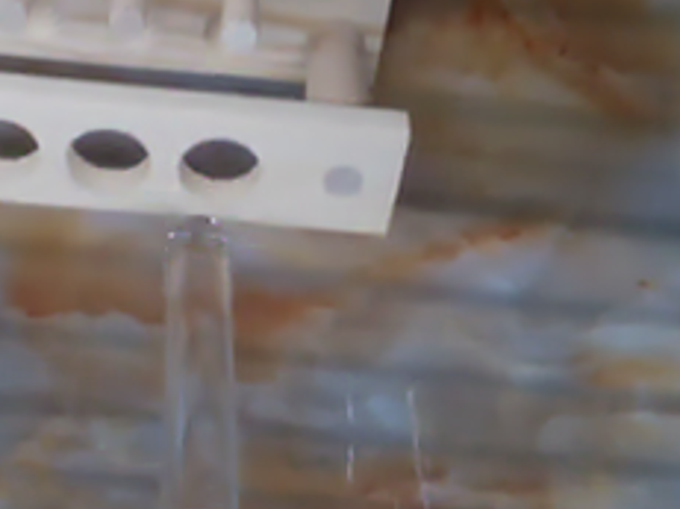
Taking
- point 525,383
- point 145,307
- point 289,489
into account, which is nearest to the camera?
point 145,307

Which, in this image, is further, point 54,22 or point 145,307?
point 145,307

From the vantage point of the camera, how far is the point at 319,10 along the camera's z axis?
1.286 feet

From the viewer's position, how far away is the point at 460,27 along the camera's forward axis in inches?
16.25

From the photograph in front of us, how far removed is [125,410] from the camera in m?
0.52

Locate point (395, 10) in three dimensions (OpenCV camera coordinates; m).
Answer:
(0.017, -0.075, 0.408)

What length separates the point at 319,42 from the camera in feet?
1.28

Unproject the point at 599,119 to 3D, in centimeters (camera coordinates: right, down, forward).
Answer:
(8.3, -4.4, 43.7)

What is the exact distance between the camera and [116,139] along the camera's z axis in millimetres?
353

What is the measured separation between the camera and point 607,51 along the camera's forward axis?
421 millimetres

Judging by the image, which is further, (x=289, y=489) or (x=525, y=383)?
(x=289, y=489)

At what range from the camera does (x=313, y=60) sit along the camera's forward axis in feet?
1.26

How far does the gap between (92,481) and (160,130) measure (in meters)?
0.25

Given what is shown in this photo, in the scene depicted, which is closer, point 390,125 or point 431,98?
point 390,125

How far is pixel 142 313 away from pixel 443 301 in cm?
10.9

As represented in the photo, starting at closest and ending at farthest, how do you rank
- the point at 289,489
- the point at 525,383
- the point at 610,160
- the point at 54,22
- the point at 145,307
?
the point at 54,22
the point at 610,160
the point at 145,307
the point at 525,383
the point at 289,489

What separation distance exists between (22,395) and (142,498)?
0.07m

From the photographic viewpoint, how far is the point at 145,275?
0.47 metres

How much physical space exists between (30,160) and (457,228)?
0.17 meters

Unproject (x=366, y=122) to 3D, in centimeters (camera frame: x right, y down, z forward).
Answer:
(0.7, -3.4, 33.7)

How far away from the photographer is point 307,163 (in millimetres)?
341

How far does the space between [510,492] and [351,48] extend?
23.6 cm

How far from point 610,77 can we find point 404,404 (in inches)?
6.18
